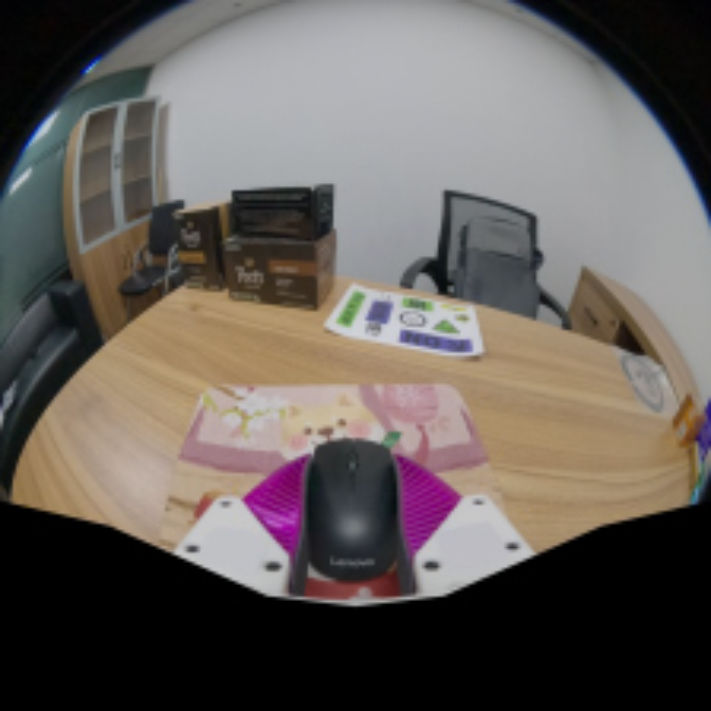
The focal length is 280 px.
Query: the surface at (179,318) further from lens than the surface at (163,258)
Result: nope
Query: How far is the surface at (296,141) from me, looking through this camera?
Result: ~119.7 cm
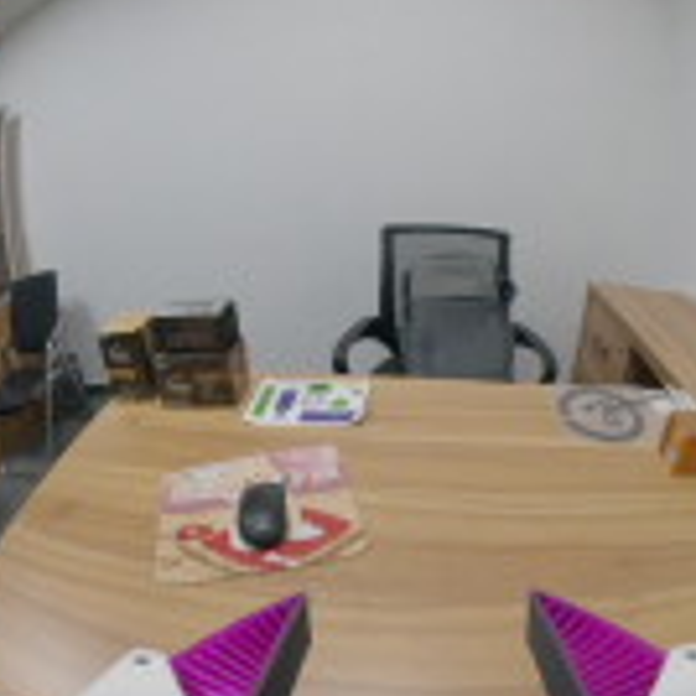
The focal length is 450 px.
Query: the surface at (59,527) further from lens than the surface at (293,303)
Result: nope
Query: How far is the surface at (64,350) from me, looking through this camera?
Result: ~222.9 cm
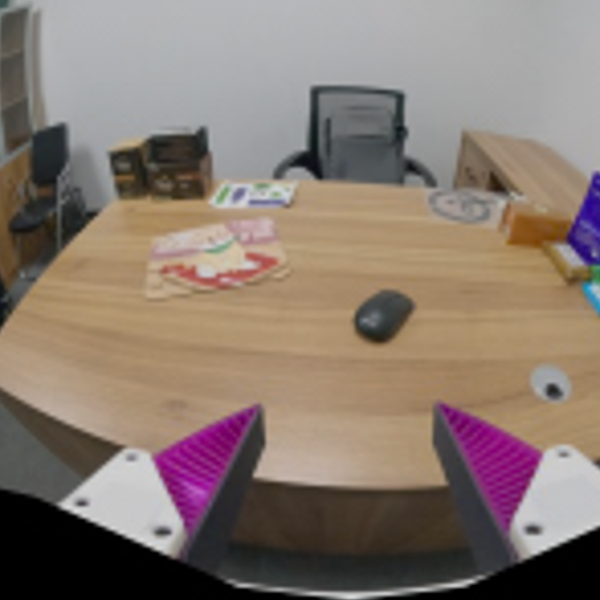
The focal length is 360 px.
Query: the surface at (581,193) further from lens than the surface at (87,120)
Result: nope
Query: How far is the surface at (373,471) from me, looking through this camera?
Result: ~34.9 cm
